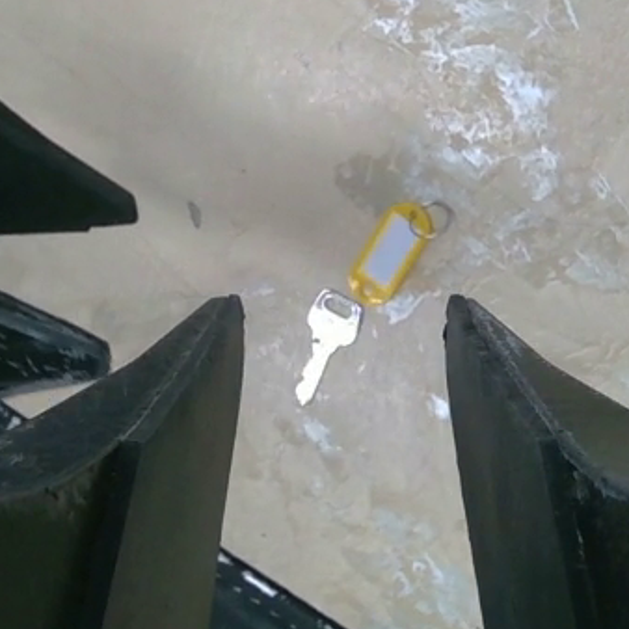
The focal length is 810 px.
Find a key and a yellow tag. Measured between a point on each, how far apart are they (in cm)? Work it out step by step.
Key: pixel (334, 313), depth ~ 35.9 cm
Yellow tag: pixel (404, 229), depth ~ 34.4 cm
Offset across the image ~ 4.8 cm
Depth offset = 35.9 - 34.4 = 1.5 cm
Total distance = sqrt(offset across the image**2 + depth offset**2) = sqrt(4.8**2 + 1.5**2) = 5.0 cm
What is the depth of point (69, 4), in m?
0.439
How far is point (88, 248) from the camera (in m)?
0.424
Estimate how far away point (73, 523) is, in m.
0.061
